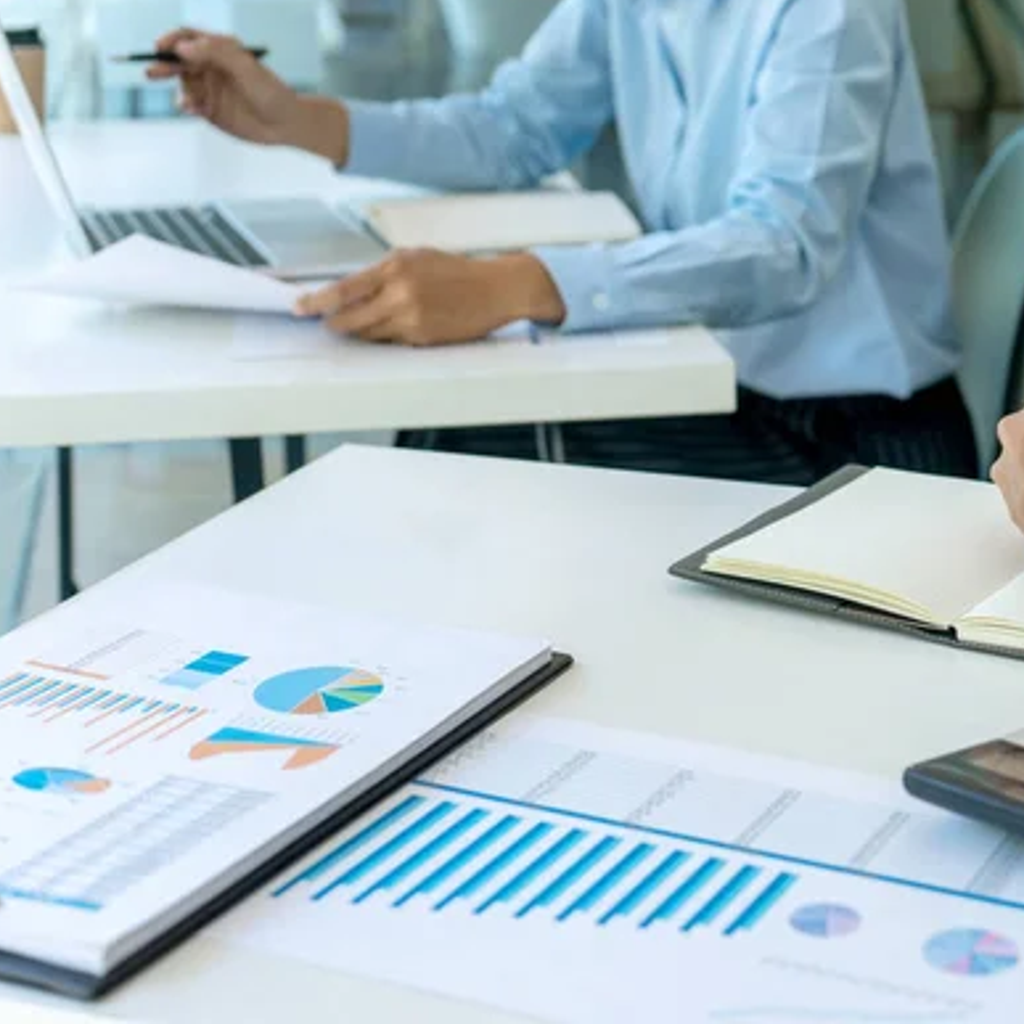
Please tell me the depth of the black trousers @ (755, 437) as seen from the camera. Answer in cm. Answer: about 230.6 centimetres
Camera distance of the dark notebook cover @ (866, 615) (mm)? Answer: about 1377 millimetres
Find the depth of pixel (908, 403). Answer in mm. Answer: about 2343 millimetres
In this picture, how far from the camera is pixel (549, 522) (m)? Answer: about 1.505 metres
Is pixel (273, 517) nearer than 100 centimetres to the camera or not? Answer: no
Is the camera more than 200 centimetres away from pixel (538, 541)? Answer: no
